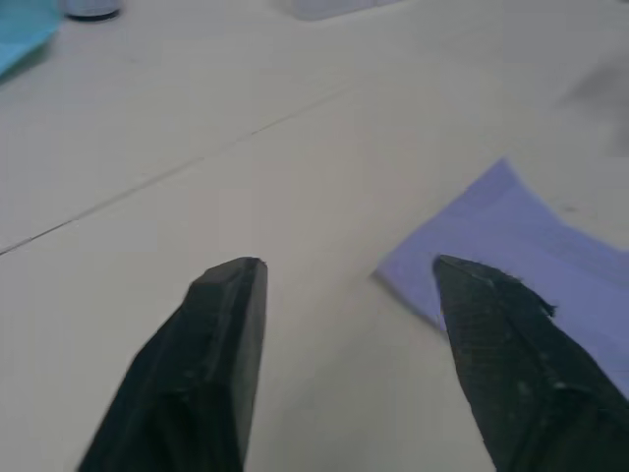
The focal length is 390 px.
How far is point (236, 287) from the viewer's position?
0.073 m

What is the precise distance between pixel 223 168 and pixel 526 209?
194 mm

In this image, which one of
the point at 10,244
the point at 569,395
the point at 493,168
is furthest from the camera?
the point at 493,168

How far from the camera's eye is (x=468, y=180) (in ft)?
0.851

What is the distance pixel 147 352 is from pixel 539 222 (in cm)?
24.4

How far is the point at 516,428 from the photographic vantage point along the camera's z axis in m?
0.062

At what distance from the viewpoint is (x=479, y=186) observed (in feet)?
0.836

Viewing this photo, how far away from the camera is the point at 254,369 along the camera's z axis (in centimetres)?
7.8

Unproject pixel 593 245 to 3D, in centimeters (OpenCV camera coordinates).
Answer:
(16.7, 0.6, 22.9)

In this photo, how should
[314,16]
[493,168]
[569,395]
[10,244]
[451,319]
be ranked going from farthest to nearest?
[314,16] > [493,168] > [10,244] > [451,319] > [569,395]

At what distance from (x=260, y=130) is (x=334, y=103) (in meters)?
0.071

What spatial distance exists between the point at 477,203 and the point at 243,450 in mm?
219

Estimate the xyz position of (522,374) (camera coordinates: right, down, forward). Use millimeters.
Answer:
(33, 22, 62)

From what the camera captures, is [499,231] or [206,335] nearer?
[206,335]

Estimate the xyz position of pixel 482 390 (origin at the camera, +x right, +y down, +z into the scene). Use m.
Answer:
(0.032, 0.030, 0.073)

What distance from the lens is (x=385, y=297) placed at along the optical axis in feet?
0.607

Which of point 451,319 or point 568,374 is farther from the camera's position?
point 451,319

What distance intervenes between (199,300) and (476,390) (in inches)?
2.20

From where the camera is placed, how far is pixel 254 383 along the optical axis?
0.080 m

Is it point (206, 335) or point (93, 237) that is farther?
point (93, 237)

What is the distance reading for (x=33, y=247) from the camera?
19.4 centimetres

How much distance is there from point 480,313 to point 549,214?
207mm

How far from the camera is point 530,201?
0.250m
